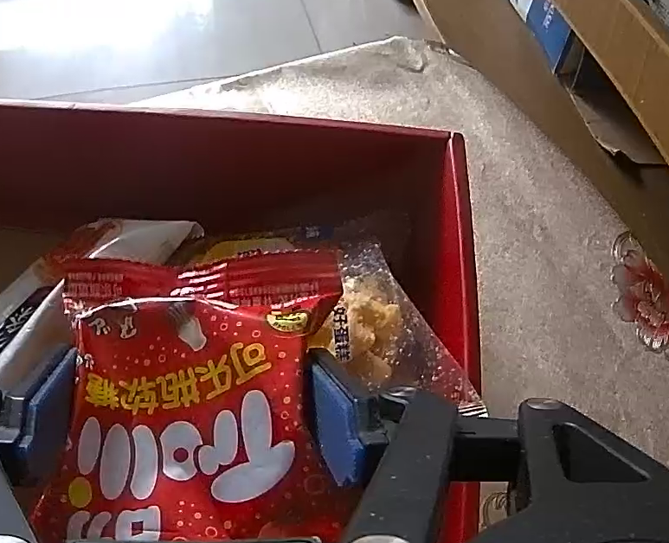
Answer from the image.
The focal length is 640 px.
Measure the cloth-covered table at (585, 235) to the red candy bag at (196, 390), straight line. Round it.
21 cm
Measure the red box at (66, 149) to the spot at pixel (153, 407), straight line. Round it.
14 cm
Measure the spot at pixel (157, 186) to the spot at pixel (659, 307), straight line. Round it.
22 cm
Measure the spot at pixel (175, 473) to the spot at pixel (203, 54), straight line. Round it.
74 cm
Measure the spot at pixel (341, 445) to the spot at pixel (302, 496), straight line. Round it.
2 cm
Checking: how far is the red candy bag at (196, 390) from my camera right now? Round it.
13 cm
